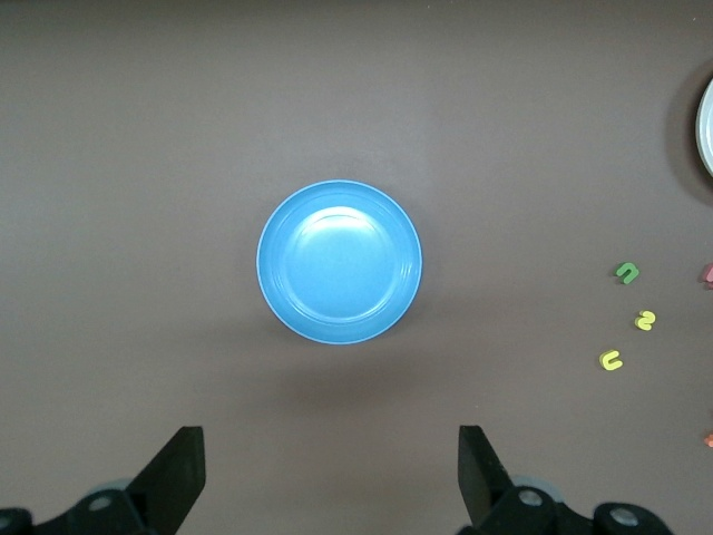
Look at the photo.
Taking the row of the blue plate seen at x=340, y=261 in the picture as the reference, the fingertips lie below it.
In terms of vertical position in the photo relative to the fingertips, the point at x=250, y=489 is further down.
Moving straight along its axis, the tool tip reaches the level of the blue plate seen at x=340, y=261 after 37.5 cm.
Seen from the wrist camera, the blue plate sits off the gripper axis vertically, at 4.3 cm up.
